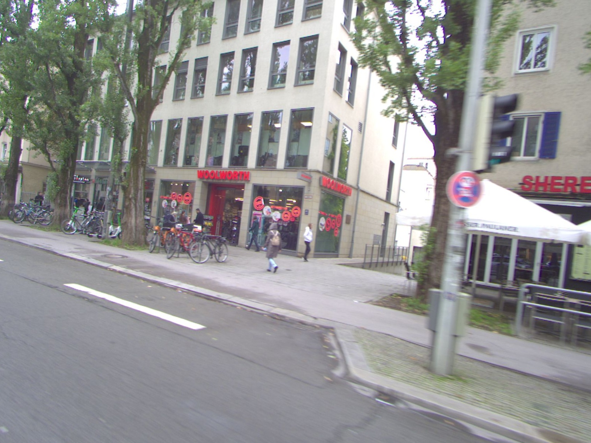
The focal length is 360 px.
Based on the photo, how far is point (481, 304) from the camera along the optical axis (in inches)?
399

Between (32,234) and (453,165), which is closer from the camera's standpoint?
(453,165)

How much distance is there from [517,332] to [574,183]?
752 cm

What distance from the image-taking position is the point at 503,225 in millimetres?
8750

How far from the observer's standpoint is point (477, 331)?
279 inches

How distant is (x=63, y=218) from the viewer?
17.5 meters

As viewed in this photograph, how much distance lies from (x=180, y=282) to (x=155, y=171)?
17663 millimetres

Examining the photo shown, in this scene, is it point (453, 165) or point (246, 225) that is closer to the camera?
point (453, 165)

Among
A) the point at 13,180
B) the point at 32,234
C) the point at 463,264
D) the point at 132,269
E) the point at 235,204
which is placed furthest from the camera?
the point at 235,204

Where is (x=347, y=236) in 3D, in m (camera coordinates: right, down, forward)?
(3.13, 0.91, 22.19)

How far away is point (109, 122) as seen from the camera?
14.1 metres

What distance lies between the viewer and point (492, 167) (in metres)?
4.31

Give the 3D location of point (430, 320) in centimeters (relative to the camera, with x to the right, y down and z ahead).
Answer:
(271, 194, 743)

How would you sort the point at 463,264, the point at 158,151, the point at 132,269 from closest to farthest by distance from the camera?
1. the point at 463,264
2. the point at 132,269
3. the point at 158,151

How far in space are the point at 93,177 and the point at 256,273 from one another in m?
22.6

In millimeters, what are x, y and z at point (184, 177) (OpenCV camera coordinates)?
(-6975, -2658, 22725)

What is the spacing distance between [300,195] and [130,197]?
29.9 ft

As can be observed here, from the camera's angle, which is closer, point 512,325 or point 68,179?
point 512,325

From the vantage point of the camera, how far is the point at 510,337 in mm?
6850

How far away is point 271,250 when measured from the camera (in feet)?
38.9

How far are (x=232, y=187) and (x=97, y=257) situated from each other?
11.9 metres

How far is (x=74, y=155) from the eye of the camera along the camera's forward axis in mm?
17672

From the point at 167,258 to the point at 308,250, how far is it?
6455 mm
